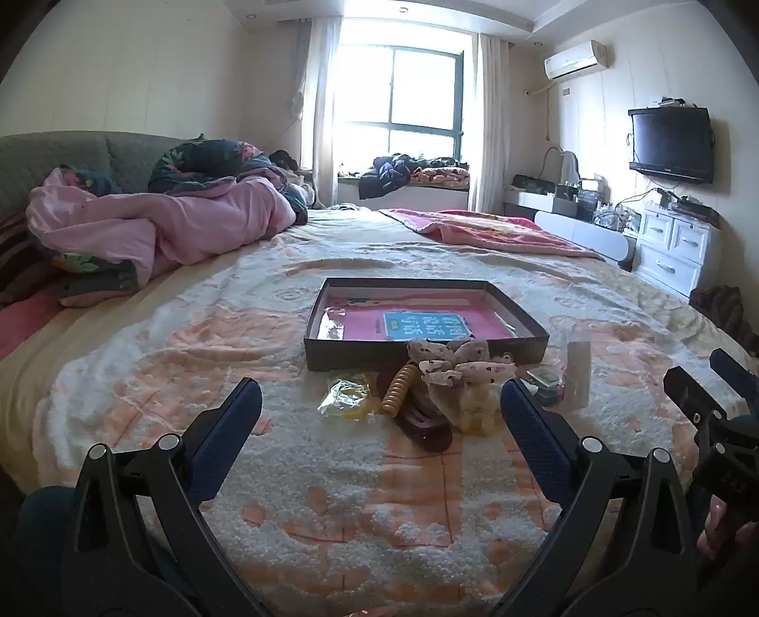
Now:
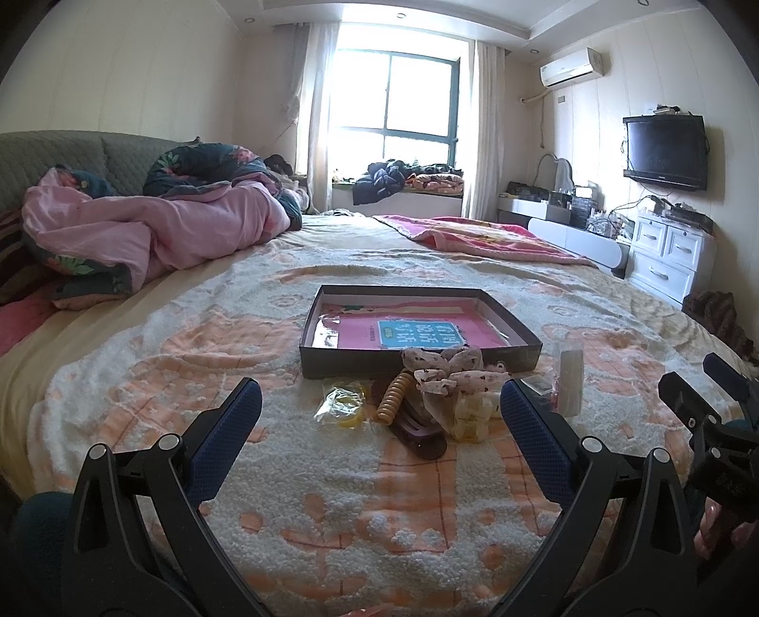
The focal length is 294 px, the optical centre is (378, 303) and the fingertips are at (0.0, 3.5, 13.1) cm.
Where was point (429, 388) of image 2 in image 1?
[434, 379]
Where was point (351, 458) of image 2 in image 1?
[355, 451]
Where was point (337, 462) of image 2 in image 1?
[342, 454]
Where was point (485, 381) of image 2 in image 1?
[491, 373]
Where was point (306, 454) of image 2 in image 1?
[310, 447]
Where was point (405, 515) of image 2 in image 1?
[409, 508]
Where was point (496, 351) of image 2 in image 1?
[503, 343]
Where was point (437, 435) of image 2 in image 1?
[442, 427]
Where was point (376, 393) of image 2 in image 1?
[381, 384]
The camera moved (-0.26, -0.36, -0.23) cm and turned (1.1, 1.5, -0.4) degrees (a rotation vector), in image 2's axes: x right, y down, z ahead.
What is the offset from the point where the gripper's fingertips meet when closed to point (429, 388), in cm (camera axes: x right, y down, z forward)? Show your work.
Match in image 1: (434, 379)
Lens distortion: small
With the camera's turn undone = (434, 379) rotated by (-1.1, -1.5, 0.4) degrees = (426, 385)
Parallax in x = 426 - 429 = -3 px, too small to triangulate
Depth ≈ 23.1 cm
Right of the camera ≈ 4.2 cm
Down from the camera ≈ 7.0 cm
Offset = (right, down, depth) - fingertips = (4.2, 7.0, 23.1) - (0.0, 3.5, 13.1) = (4.2, 3.5, 10.0) cm
Between the fingers? no
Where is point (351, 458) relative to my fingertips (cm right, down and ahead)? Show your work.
Match in image 1: (355, 451)
Lens distortion: too large to triangulate
Depth ≈ 20.9 cm
Right of the camera ≈ -2.2 cm
Down from the camera ≈ 12.4 cm
Offset = (right, down, depth) - fingertips = (-2.2, 12.4, 20.9) - (0.0, 3.5, 13.1) = (-2.2, 8.9, 7.8) cm
Between the fingers? no
